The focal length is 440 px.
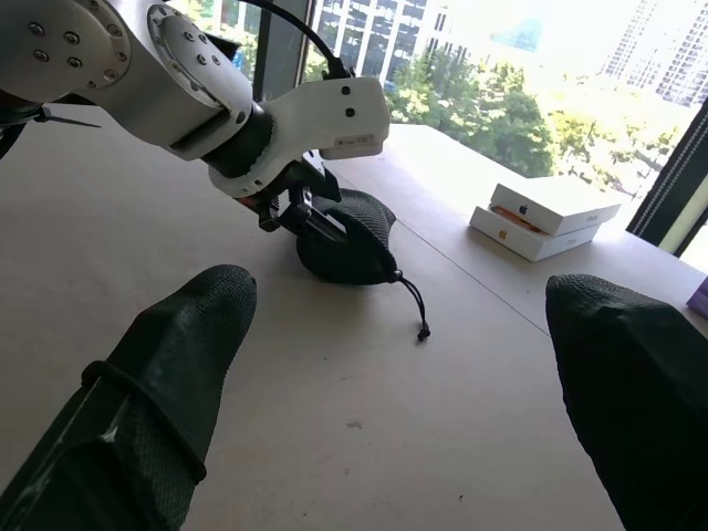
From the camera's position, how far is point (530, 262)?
1.541ft

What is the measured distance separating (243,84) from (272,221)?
0.094 m

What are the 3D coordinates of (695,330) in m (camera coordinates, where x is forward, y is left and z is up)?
(0.066, -0.054, -0.010)

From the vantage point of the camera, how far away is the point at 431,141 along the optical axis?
839 millimetres

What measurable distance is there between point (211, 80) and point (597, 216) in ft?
1.575

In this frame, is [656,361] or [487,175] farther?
[487,175]

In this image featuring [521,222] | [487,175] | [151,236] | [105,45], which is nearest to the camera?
[105,45]

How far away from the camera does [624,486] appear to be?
0.226 ft

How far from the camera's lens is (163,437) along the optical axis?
6.3cm

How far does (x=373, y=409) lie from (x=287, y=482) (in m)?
0.068

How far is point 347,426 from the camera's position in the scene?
0.777 feet

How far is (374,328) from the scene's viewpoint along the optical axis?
31.7 cm

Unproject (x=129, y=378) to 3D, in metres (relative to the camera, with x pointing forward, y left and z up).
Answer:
(0.060, 0.030, -0.016)

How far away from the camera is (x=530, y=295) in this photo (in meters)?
0.407

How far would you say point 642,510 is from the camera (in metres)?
0.065

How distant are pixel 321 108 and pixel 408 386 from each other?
18.0 cm

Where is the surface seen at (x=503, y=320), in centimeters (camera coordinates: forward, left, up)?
(36.1, -13.3, -4.7)

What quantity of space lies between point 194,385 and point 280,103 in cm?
23.2

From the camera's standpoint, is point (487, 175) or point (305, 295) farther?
point (487, 175)

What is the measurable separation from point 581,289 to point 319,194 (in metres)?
0.244

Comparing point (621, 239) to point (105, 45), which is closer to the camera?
point (105, 45)

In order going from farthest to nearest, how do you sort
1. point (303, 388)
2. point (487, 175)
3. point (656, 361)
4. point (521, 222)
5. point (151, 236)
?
point (487, 175), point (521, 222), point (151, 236), point (303, 388), point (656, 361)

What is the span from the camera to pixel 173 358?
67 millimetres
